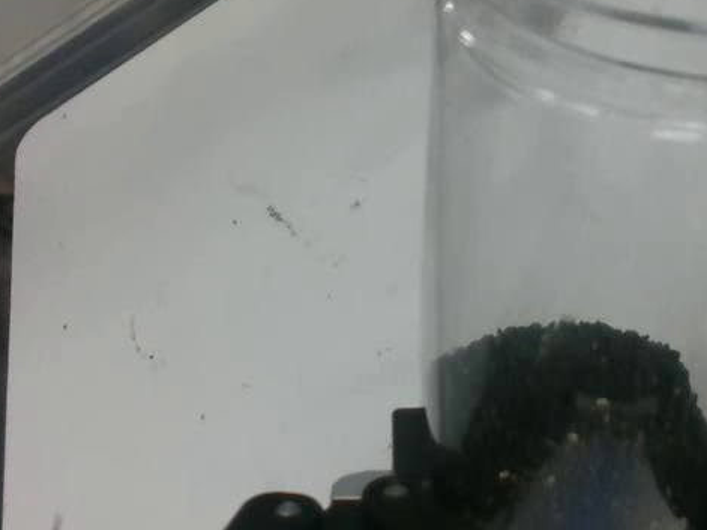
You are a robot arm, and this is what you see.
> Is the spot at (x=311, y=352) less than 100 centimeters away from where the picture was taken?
Yes
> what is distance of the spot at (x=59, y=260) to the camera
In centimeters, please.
65.9 centimeters
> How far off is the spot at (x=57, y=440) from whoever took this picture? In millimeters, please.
552 millimeters
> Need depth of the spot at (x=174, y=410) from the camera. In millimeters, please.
515 millimeters
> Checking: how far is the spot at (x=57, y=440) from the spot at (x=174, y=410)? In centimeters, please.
8.7 centimeters
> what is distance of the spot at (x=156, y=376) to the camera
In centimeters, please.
53.9 centimeters
